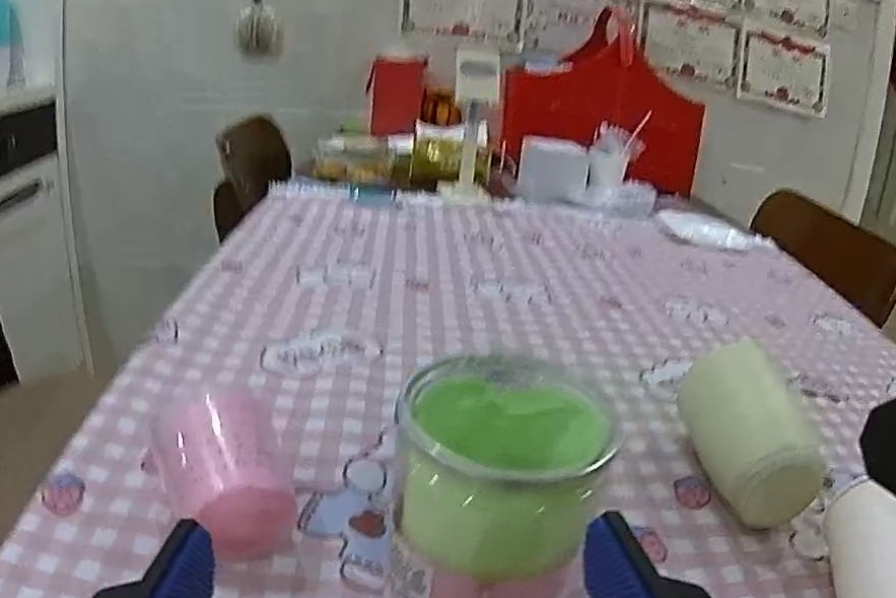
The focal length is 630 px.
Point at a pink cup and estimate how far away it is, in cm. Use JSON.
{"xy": [224, 465], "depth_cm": 27.6}
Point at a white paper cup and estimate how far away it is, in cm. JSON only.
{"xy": [878, 538], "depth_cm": 24.5}
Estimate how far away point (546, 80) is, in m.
1.116
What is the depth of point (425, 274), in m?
0.647
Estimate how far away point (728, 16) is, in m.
1.174
